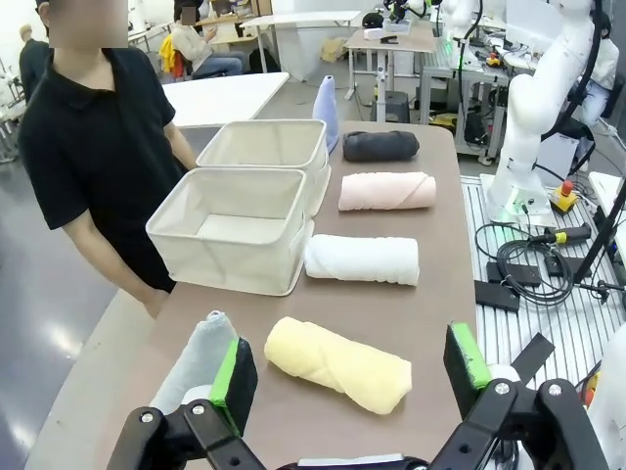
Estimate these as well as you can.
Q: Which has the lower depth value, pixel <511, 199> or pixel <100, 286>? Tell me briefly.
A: Going with pixel <511, 199>.
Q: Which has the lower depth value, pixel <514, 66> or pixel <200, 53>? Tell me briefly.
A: Going with pixel <514, 66>.
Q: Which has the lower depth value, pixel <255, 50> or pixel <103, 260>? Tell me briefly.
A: Going with pixel <103, 260>.
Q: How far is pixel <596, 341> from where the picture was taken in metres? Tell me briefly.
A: Close to 0.64 meters.
